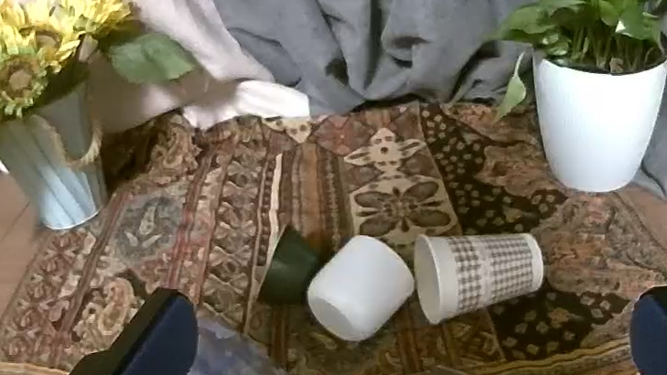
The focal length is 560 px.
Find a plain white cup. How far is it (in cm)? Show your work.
Position in the image: (366, 280)
Opposite edges: (323, 327), (395, 252)
Apparent span = √((395 − 323)² + (327 − 252)²) = 104 px
Physical span ≈ 8.3 cm
Depth = focal length × physical span ÷ apparent span = 560 × 8.3 ÷ 104 = 44.7 cm
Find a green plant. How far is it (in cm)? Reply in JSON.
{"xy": [599, 19], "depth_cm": 50.1}
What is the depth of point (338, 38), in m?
0.64
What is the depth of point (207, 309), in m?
0.47
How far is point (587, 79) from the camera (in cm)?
48.8
